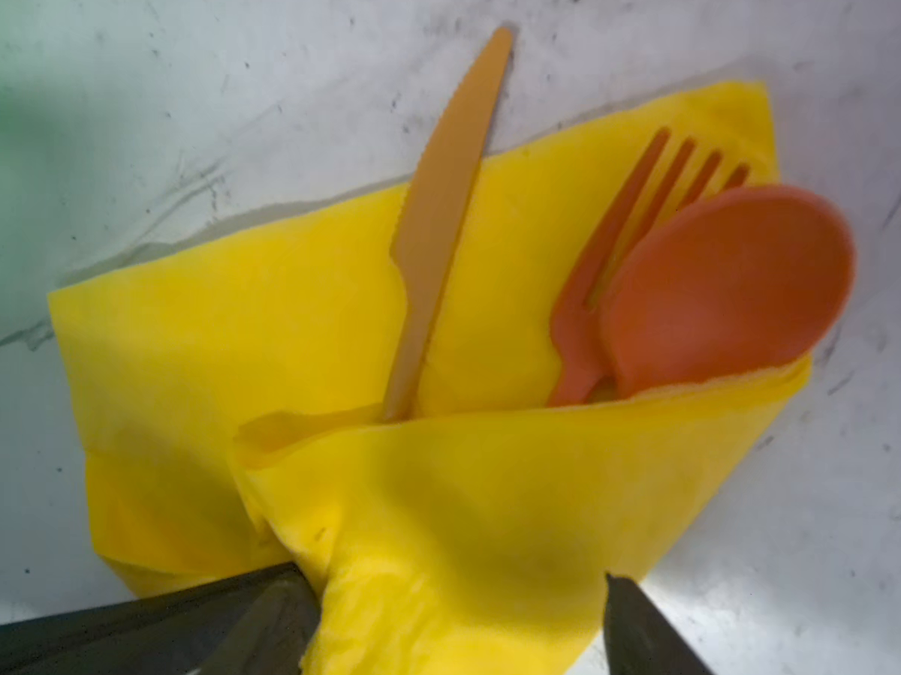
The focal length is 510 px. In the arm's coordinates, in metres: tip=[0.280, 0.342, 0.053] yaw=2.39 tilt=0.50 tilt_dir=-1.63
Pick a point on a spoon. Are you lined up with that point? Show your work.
Spoon: at (725, 288)
Spot straight below the gripper: (467, 552)
Gap right in the picture ≈ 0.050 m
Gap up in the picture ≈ 0.056 m
Picture right, in the arm's axes = (cos(yaw), sin(yaw)) = (cos(2.39), sin(2.39)) = (-0.731, 0.683)
Picture up, in the arm's axes = (-sin(yaw), cos(yaw)) = (-0.683, -0.731)
Move = gap right × picture right + gap up × picture up = 0.050 × (-0.731, 0.683) + 0.056 × (-0.683, -0.731) = (-0.075, -0.007) m
Goal = tip + move = (0.280, 0.342) + (-0.075, -0.007) = (0.205, 0.335) m
Distance to move = √((-0.075)² + (-0.007)²) = 0.075 m
Lined up (within 0.02 m)? 0.075 ≥ 0.02, so no
